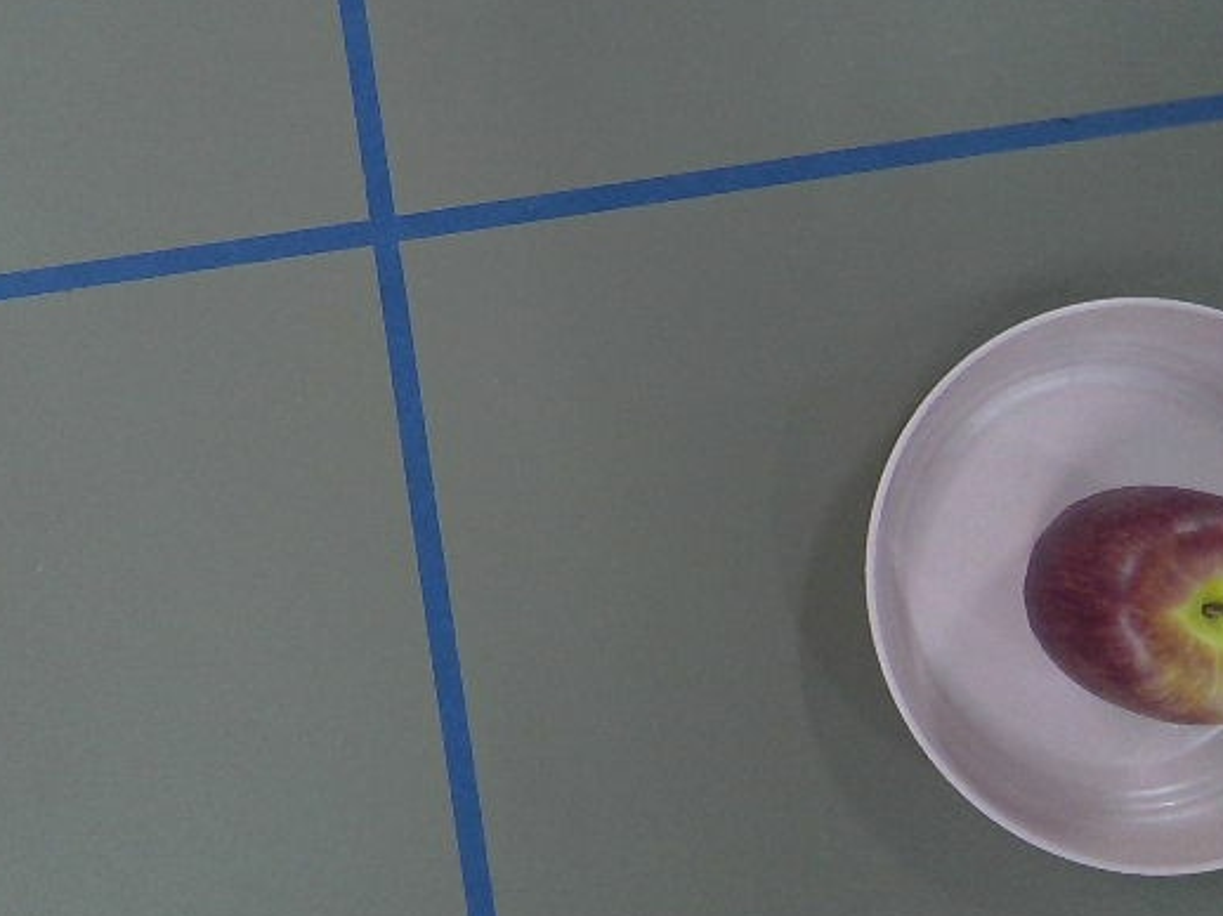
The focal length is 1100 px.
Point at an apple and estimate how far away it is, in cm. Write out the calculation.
Position in the image: (1141, 574)
Edges: (1139, 487), (1139, 711)
Size in the image = 711 - 487 = 224 px
Actual size ≈ 7.3 cm
Depth = focal length * actual size / size in the image = 1100 * 7.3 / 224 = 35.8 cm
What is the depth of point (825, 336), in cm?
42.4
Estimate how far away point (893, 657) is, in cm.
39.5
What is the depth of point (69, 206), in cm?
43.2
